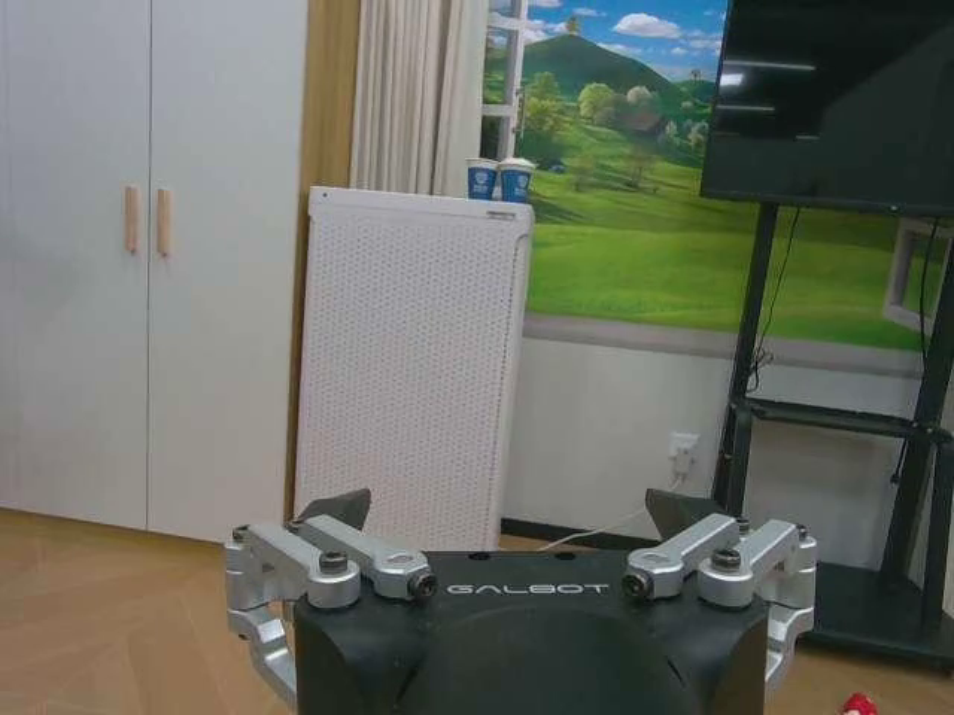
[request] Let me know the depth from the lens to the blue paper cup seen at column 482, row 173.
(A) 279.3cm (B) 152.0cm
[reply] B
